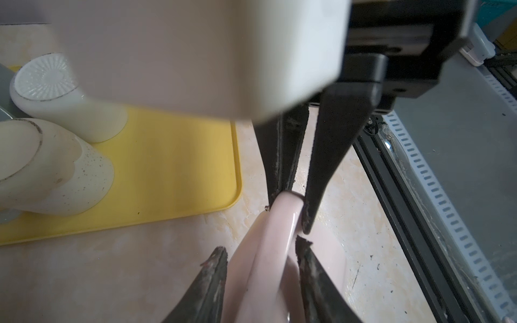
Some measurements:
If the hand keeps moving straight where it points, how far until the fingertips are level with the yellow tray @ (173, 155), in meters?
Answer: around 0.197 m
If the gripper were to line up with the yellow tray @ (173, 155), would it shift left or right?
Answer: left
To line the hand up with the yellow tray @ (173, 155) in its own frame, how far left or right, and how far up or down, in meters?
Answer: left 0.138 m and down 0.044 m
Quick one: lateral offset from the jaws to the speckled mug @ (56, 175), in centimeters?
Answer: left 20.9 cm
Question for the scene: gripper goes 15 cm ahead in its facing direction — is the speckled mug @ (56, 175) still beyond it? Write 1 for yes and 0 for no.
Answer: 0
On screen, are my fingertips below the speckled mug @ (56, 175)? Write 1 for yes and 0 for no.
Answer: 1
